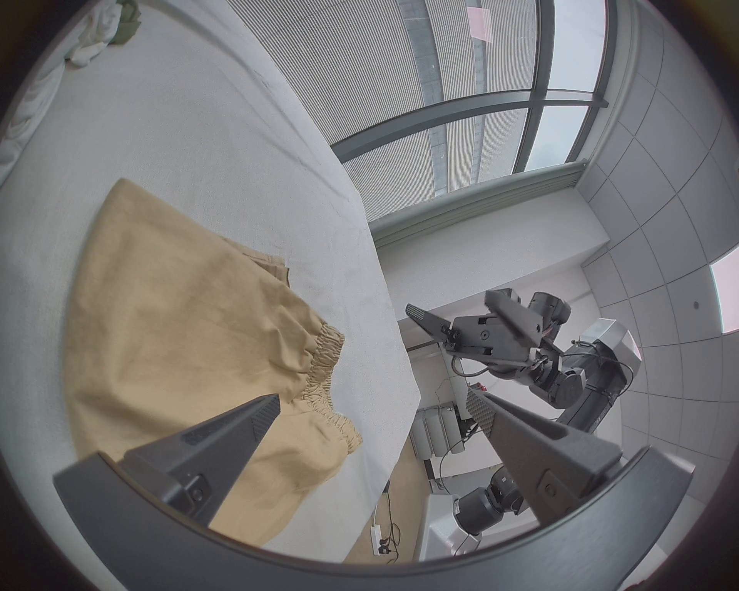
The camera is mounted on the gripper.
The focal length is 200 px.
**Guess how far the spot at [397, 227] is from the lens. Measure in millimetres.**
1729

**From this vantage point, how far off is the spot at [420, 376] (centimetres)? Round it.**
242

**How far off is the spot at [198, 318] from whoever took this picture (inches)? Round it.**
4

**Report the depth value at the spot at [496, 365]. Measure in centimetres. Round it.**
19

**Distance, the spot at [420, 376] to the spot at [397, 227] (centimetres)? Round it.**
184

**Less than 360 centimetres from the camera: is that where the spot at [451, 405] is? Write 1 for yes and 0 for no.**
1

